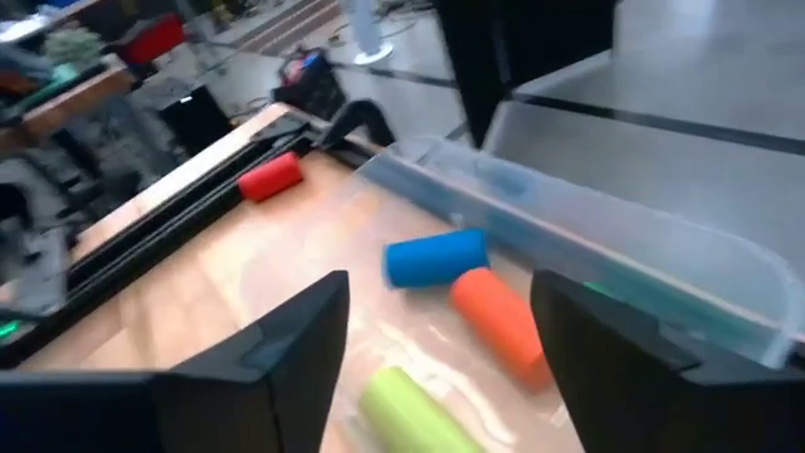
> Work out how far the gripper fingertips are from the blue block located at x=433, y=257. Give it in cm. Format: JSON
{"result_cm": 13.8}
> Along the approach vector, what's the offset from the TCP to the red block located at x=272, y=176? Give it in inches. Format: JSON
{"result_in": 11.9}
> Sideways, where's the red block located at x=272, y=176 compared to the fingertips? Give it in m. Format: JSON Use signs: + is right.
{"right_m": -0.138}
